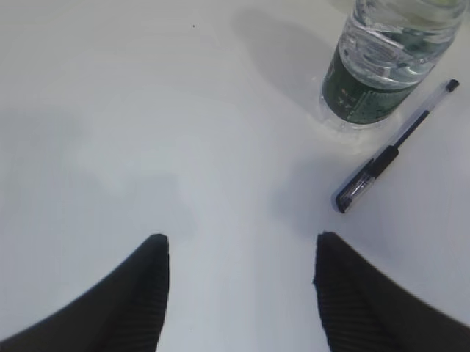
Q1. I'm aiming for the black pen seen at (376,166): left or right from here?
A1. right

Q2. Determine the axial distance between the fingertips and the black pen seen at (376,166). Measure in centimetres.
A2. about 16.9cm

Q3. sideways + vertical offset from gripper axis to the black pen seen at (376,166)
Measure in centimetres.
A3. right: 10.9cm / down: 3.3cm

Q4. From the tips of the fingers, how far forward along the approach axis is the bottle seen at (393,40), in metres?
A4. about 0.102m

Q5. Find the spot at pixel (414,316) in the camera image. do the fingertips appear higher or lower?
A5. higher

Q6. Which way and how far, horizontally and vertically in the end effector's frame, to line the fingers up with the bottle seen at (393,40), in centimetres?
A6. right: 8.0cm / up: 6.5cm

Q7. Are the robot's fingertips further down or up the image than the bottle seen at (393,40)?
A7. down

